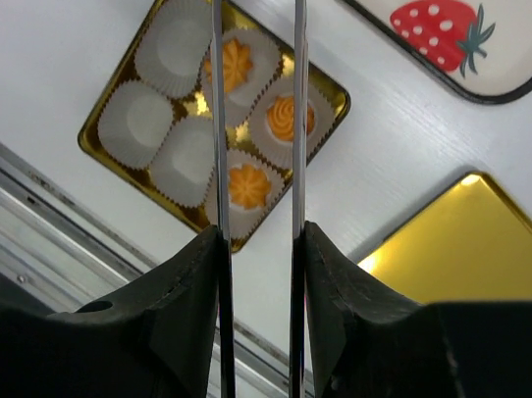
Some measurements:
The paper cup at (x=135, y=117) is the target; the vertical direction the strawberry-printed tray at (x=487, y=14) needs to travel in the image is down.
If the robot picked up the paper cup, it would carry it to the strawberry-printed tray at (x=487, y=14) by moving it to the right in the frame.
